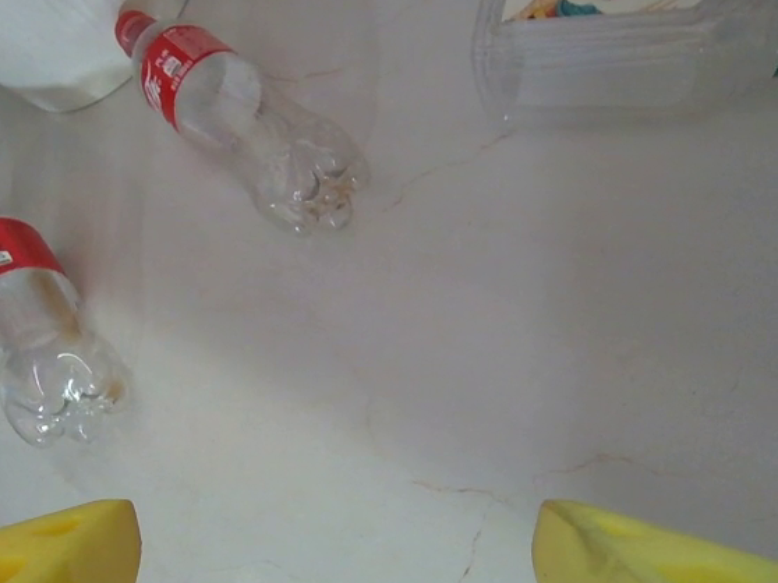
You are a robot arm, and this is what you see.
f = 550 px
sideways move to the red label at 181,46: Left 9.2 centimetres.
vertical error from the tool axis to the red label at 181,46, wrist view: Up 7.9 centimetres.
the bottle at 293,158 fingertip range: 22.3 centimetres.
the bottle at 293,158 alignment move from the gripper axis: Left 2.2 centimetres, then up 2.7 centimetres.
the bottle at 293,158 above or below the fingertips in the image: Above.
